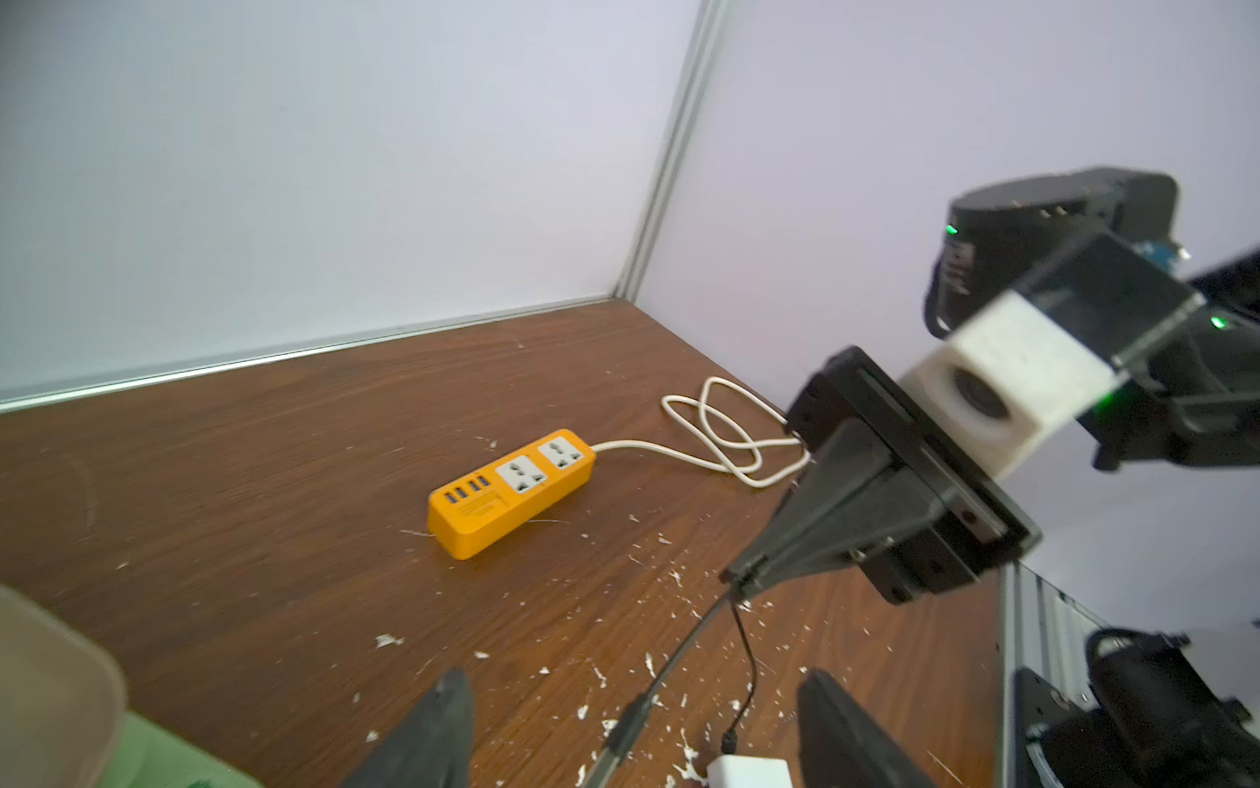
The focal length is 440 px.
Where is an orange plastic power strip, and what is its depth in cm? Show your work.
Pixel: (479, 507)
Edge pixels: (433, 535), (585, 443)
Span in pixels = sqrt((585 - 433)**2 + (535 - 443)**2) = 178 px
True span ~ 15.6 cm
Depth = focal length * true span / span in pixels = 440 * 15.6 / 178 = 38.6 cm
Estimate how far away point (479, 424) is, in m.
0.463
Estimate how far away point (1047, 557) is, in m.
0.564
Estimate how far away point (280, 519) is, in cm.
32.5
